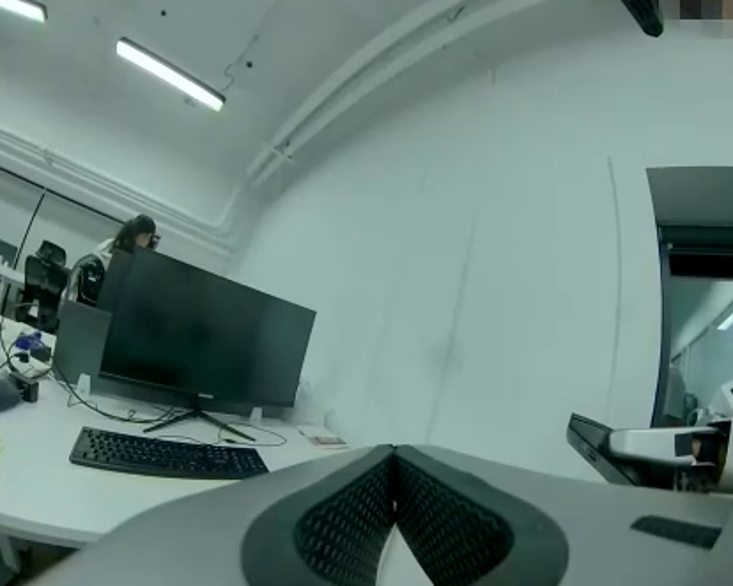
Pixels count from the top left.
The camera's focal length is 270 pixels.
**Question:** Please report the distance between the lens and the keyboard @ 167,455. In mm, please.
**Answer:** 462mm

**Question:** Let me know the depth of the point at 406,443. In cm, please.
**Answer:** 78.9cm

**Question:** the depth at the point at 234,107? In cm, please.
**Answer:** 252.7cm

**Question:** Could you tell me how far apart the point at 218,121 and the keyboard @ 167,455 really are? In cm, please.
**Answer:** 344.3cm

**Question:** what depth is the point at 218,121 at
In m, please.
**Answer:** 2.659m

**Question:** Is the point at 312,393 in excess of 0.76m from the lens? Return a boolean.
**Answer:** true

